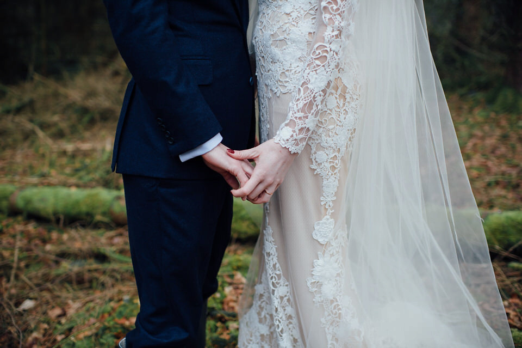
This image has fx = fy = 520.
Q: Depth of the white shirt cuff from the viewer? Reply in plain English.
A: Approximately 3.5 ft.
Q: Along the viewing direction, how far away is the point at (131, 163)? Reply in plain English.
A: About 3.7 ft.
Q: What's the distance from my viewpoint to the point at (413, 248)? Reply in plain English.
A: Its depth is about 4.1 ft.
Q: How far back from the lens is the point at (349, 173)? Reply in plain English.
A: Its depth is about 4.0 ft.
